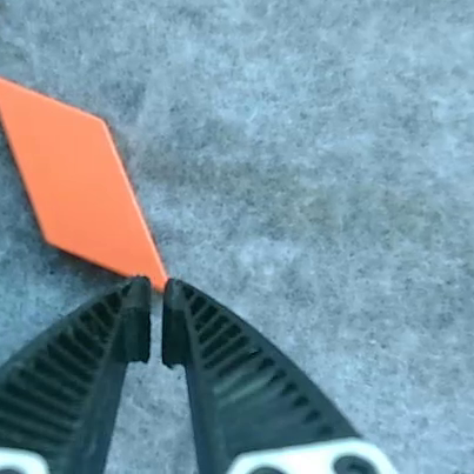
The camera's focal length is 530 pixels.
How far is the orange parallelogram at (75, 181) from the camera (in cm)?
13.4
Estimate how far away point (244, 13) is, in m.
0.160
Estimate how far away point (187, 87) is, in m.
0.153
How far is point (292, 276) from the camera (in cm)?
14.6
